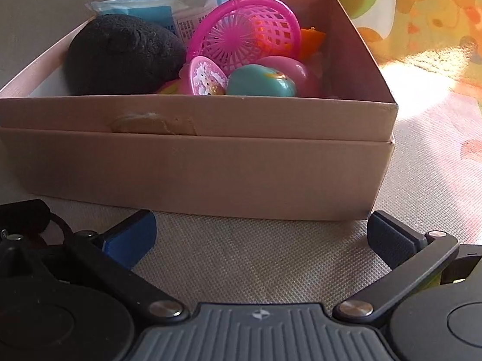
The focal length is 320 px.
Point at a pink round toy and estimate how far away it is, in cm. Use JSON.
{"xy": [250, 28], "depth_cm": 20.9}
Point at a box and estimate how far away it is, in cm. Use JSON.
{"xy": [293, 159], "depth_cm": 12.9}
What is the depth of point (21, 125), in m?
0.13
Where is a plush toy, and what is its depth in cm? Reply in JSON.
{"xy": [117, 53], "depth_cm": 17.3}
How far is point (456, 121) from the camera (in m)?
0.25
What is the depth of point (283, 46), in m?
0.22
